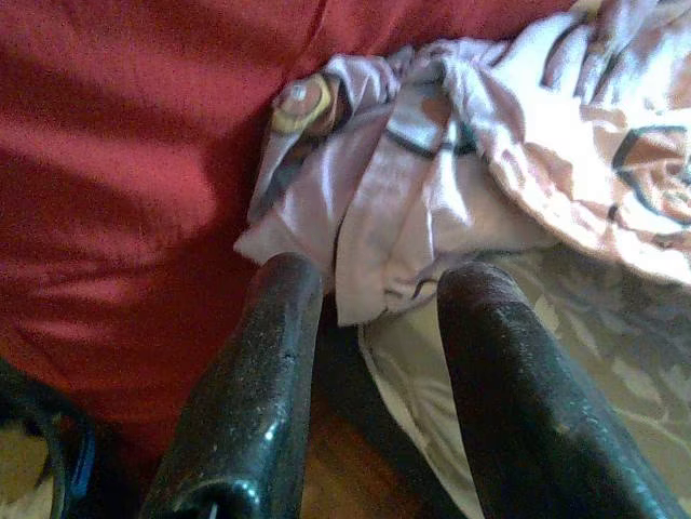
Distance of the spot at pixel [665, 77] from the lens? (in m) 0.600 metres.
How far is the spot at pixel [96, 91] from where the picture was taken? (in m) 0.217 metres.
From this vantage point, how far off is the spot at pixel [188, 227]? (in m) 0.370 metres.
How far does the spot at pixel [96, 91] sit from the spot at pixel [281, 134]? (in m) 0.153 metres.
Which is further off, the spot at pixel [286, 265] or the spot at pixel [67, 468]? The spot at pixel [67, 468].
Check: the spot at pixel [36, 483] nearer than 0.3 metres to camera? No.
